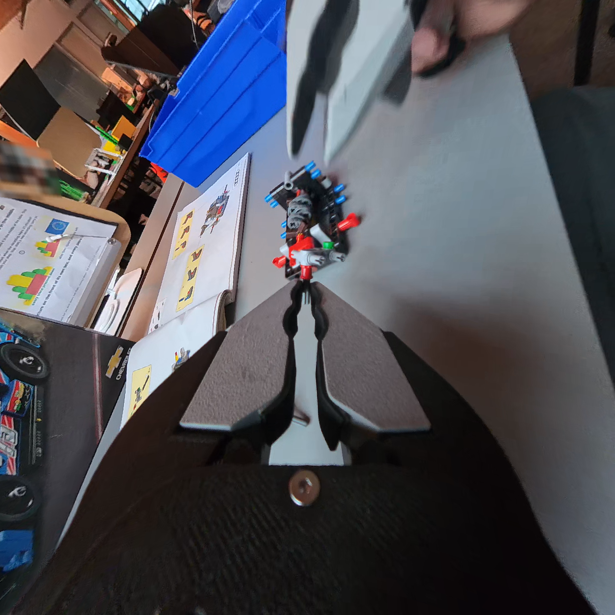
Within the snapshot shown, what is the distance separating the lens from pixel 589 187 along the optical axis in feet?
0.688

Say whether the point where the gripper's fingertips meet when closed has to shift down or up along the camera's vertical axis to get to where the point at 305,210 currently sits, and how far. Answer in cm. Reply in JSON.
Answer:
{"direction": "up", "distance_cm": 6.5}

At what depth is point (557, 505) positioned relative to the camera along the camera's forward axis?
93mm

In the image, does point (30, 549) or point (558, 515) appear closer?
point (558, 515)

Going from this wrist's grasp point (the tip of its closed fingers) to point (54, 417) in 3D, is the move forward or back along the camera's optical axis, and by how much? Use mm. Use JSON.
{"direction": "forward", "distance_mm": 168}

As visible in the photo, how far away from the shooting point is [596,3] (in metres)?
0.522

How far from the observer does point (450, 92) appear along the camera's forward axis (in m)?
0.199

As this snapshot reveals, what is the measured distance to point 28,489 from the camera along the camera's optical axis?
300 mm

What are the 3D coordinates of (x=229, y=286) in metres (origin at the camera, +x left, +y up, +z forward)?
(0.085, 0.023, 0.284)

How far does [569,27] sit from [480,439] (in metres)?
1.573

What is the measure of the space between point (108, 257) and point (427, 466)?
55.8 cm

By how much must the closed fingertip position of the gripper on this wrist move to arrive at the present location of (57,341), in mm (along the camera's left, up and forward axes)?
(313, -58, 171)

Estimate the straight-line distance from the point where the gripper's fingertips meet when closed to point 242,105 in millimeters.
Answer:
390

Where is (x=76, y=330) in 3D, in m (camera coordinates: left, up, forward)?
(0.301, -0.030, 0.336)

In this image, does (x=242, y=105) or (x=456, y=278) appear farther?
(x=242, y=105)

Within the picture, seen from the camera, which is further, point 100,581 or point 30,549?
point 30,549

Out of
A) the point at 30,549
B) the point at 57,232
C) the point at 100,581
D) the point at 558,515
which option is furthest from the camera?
the point at 57,232

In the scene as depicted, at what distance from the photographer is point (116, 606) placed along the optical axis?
37 mm

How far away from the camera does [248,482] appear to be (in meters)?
0.050

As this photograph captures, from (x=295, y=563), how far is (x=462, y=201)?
186 millimetres

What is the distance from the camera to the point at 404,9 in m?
0.106

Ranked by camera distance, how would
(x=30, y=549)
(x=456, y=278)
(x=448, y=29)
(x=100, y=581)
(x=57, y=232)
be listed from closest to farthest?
(x=100, y=581)
(x=456, y=278)
(x=448, y=29)
(x=30, y=549)
(x=57, y=232)

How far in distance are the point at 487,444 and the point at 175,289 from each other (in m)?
0.395

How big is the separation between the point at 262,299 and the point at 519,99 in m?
0.232

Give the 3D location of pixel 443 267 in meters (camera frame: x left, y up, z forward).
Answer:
(-0.080, 0.023, 0.152)

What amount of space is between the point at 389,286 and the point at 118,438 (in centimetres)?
15.3

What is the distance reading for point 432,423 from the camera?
0.214 ft
